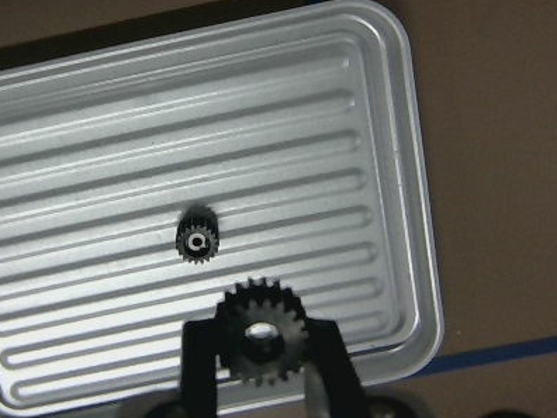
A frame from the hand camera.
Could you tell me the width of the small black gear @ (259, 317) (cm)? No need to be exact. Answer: 2
